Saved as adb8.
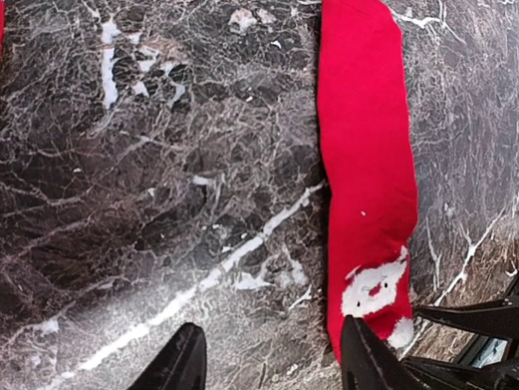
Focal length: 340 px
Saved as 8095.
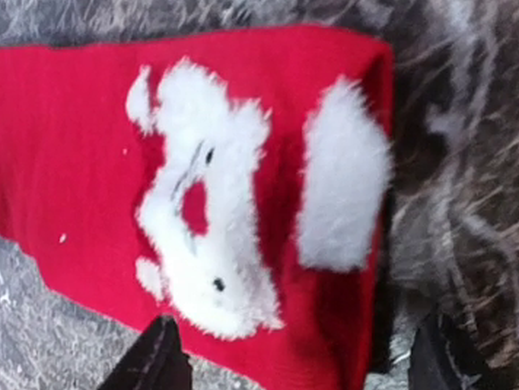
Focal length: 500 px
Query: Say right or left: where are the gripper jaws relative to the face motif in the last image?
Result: right
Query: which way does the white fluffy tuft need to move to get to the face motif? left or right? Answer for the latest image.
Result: left
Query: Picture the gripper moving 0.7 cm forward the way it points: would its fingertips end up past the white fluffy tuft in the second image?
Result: no
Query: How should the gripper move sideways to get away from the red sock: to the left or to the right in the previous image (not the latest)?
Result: left
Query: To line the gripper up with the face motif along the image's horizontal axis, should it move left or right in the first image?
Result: right
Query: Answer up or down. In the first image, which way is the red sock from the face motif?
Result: up
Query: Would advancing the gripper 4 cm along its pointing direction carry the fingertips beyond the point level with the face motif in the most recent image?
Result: yes
